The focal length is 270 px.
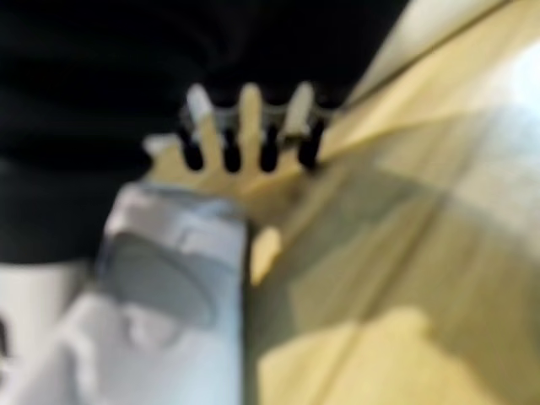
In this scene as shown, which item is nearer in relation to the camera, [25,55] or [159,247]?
[25,55]

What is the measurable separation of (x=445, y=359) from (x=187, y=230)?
0.102 meters

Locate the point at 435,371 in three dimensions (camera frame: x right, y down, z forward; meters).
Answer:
(0.045, 0.039, 0.067)

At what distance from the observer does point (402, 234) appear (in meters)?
0.095

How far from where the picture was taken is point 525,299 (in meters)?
0.065

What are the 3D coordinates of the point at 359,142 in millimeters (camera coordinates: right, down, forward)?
(54, -39, 143)

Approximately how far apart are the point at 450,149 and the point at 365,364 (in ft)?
0.279

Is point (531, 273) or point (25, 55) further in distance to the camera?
point (531, 273)

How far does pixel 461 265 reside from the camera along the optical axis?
0.256 ft

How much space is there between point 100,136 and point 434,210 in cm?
10.3

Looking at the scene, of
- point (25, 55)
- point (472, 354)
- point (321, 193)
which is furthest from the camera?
point (321, 193)

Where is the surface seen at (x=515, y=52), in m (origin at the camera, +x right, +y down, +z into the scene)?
(0.108, -0.068, 0.109)

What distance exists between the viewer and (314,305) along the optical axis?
101 mm

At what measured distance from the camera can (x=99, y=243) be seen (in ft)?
0.329

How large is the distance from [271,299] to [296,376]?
0.033 m

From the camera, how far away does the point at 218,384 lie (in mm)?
89

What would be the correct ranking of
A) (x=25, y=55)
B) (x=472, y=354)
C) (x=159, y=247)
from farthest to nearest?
(x=159, y=247) > (x=472, y=354) > (x=25, y=55)

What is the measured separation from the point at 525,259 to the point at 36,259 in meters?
0.149

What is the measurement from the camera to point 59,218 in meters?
0.084

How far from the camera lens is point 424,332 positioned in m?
0.074

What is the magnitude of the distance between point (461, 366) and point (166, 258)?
0.331 feet

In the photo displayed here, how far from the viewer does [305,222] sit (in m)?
0.132

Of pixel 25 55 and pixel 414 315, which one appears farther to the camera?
pixel 414 315
